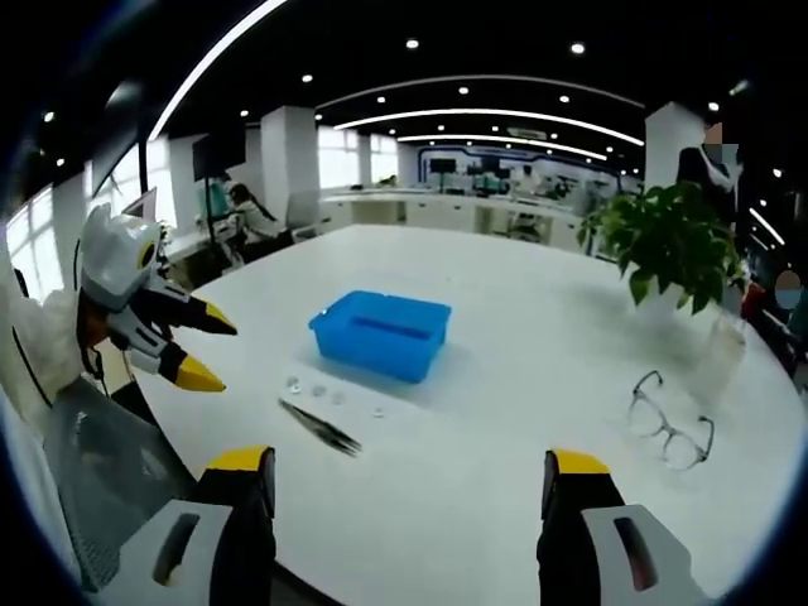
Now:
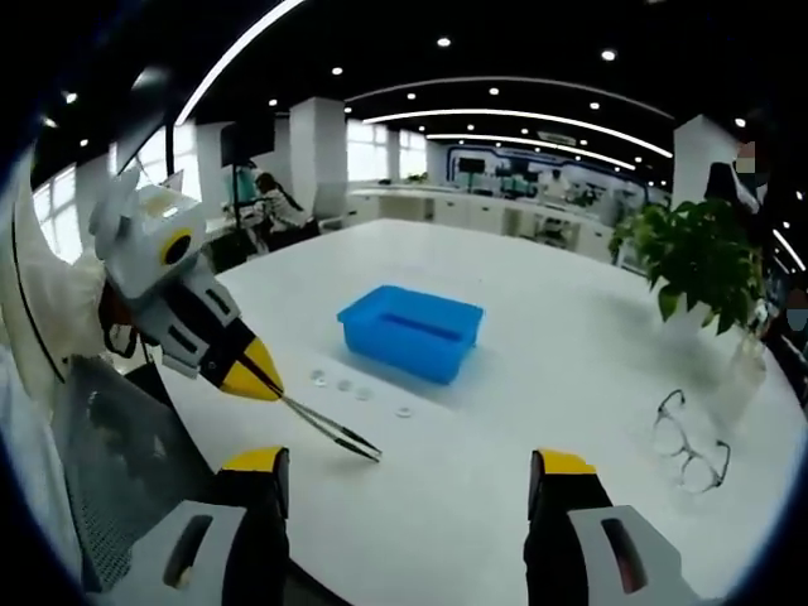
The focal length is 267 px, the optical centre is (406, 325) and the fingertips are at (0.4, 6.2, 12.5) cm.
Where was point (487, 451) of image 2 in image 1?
[464, 446]
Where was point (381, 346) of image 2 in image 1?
[353, 350]
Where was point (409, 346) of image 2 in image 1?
[379, 348]
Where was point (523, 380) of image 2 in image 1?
[495, 374]
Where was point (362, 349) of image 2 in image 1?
[335, 354]
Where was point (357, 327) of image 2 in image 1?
[329, 333]
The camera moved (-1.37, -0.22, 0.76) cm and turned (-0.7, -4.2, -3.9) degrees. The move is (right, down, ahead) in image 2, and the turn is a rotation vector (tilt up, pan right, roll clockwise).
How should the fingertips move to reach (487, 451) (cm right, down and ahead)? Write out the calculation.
In image 1: (464, 446)
Lens distortion: too large to triangulate
Estimated depth ≈ 22.8 cm
Right of the camera ≈ 7.8 cm
Down from the camera ≈ 12.1 cm
Offset = (right, down, depth) - fingertips = (7.8, 12.1, 22.8) - (0.4, 6.2, 12.5) = (7.4, 5.9, 10.3) cm
If I closed now, would that point be between the fingertips? no
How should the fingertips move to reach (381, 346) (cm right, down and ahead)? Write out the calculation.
In image 1: (353, 350)
Lens distortion: small
With the camera's turn undone = (353, 350) rotated by (0.7, 4.2, 3.9) degrees = (372, 343)
Disparity in x = 372 - 381 = -9 px, too small to triangulate
Estimated depth ≈ 32.8 cm
Right of the camera = (x - centre x) * depth / focal length = (381 - 406) * 32.8 / 267 = -3.1 cm
Down from the camera = (y - centre y) * depth / focal length = (346 - 325) * 32.8 / 267 = 2.6 cm
Offset = (right, down, depth) - fingertips = (-3.1, 2.6, 32.8) - (0.4, 6.2, 12.5) = (-3.5, -3.6, 20.3) cm
If I closed now, would that point be between the fingertips? no
